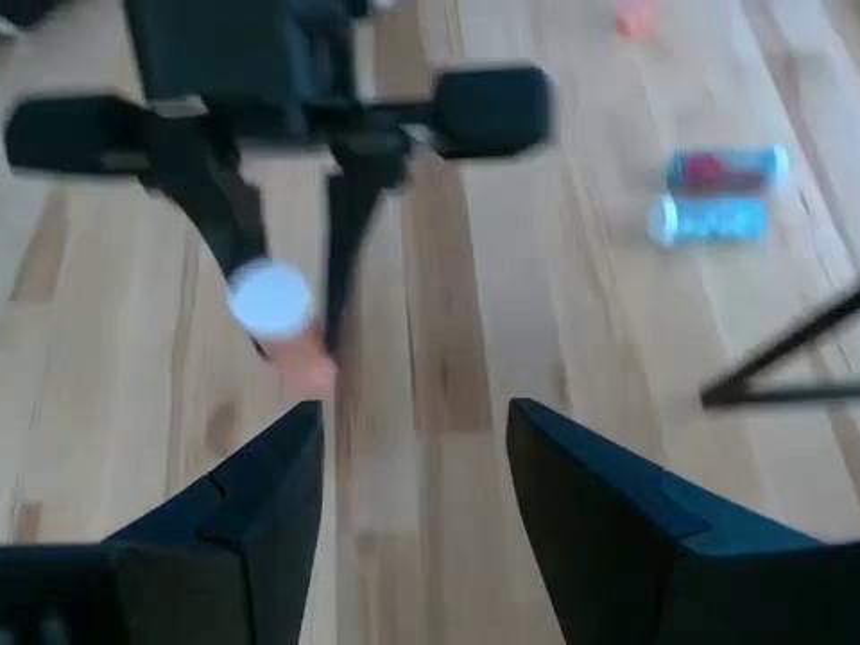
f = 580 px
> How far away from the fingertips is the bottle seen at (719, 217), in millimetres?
roughly 326 mm
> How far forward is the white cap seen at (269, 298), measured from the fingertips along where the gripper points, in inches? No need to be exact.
It's 3 in.
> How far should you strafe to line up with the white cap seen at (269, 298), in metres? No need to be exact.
From here, 0.04 m left.
